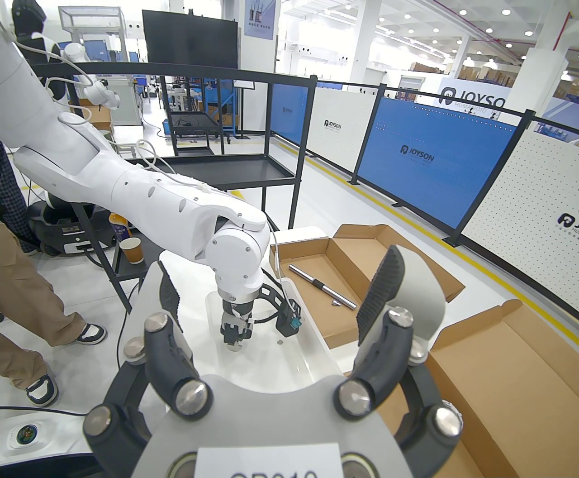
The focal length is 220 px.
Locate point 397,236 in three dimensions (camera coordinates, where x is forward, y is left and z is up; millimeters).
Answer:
(713, -356, -3)

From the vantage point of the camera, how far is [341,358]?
462 mm

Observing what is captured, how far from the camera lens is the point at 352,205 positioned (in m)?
2.156

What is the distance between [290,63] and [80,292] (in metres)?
4.476

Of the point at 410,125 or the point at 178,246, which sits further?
the point at 410,125

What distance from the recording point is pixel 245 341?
467 millimetres

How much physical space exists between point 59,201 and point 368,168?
250.9cm

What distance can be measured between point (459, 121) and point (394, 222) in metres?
0.906

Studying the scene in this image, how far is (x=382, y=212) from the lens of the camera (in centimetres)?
208.2

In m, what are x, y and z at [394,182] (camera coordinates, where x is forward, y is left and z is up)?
(2.160, -1.050, 0.528)

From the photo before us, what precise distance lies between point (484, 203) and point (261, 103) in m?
3.220

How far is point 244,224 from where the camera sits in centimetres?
28.6

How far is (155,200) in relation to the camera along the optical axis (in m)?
0.262

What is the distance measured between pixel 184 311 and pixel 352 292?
1.396 ft

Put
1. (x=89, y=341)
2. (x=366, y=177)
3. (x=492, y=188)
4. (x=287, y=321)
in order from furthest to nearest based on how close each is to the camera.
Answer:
1. (x=366, y=177)
2. (x=492, y=188)
3. (x=89, y=341)
4. (x=287, y=321)

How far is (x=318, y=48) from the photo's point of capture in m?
3.729

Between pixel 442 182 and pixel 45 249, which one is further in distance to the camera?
pixel 442 182

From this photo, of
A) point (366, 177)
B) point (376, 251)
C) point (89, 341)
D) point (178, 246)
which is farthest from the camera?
point (366, 177)

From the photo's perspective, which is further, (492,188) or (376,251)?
(492,188)

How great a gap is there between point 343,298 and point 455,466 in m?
0.351

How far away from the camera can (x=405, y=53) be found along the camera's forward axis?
3.918 meters

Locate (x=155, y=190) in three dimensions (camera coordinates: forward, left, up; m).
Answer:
(0.262, 0.160, 0.054)

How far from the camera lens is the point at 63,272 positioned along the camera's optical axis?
3.652 feet
